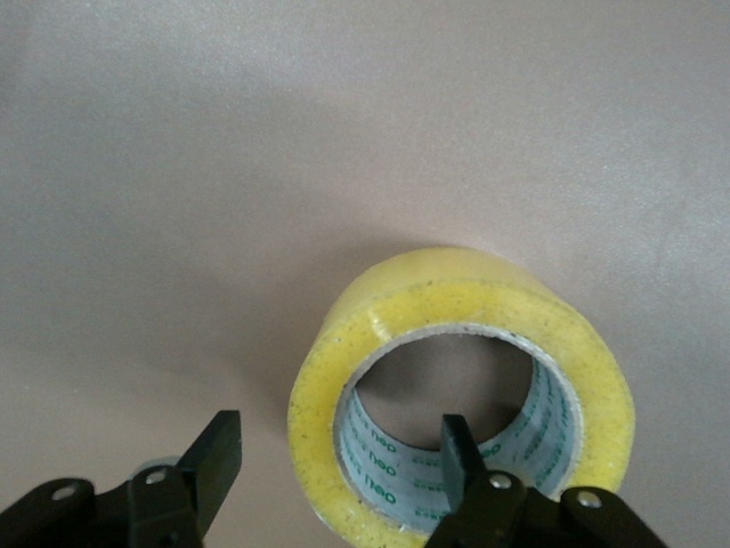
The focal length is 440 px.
> distance camera the point at [26, 393]
Answer in centimeters. Round it. Write numbers in words.
Twenty centimetres
> How much distance separates the camera from the point at [196, 232], in centimeters? Round it. Write numbers in words.
Eighteen centimetres
> depth from camera for the point at [183, 199]
Answer in centimeters. Round it. Write numbers in words.
Eighteen centimetres
> Does the point at [640, 485] lie farther from the camera than the point at [461, 307]? (Y/N)
Y
> In this picture, how far from the camera is the point at [375, 167], in centimeters? Round it. Write numbers in words.
Seventeen centimetres
> quick q: the point at [561, 489] under 8 centimetres from the cam? (Y/N)
N
